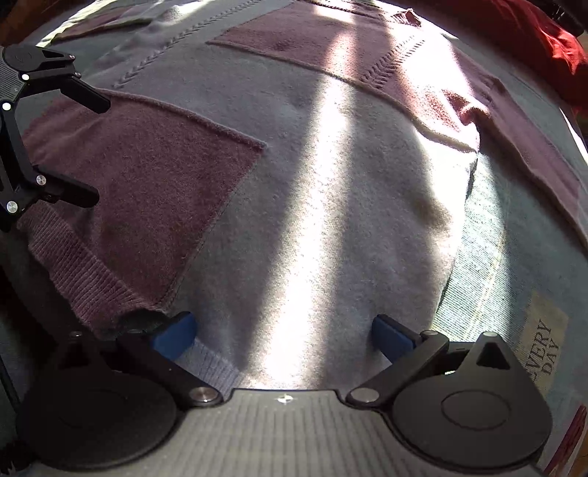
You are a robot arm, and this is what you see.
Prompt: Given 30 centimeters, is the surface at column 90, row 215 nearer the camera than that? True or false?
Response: true

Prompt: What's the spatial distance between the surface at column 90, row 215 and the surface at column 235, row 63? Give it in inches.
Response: 7.1 inches

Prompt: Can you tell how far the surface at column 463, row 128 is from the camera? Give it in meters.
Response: 0.189 meters

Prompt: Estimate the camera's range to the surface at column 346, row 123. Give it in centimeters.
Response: 18.4 centimeters

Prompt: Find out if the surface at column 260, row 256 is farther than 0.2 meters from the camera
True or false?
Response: false

